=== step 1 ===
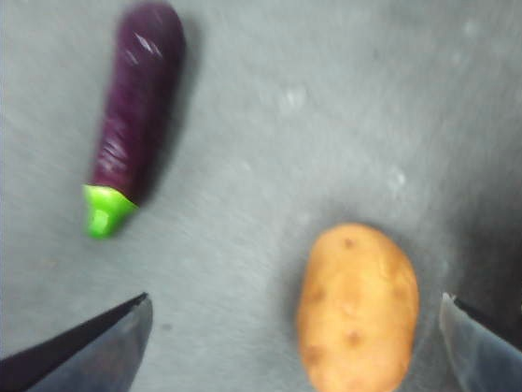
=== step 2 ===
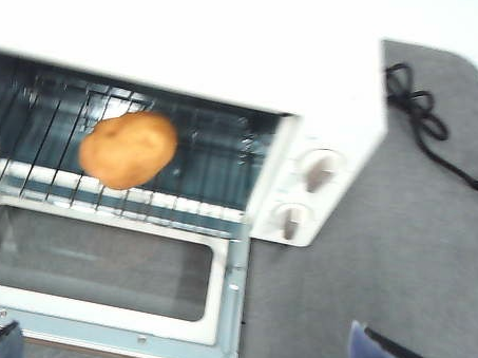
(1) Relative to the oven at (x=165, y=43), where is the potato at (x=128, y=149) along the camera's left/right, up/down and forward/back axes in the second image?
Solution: left by 3.4 cm, down by 7.4 cm, forward by 3.7 cm
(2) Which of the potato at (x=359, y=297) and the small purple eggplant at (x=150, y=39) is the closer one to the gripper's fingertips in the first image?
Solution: the potato
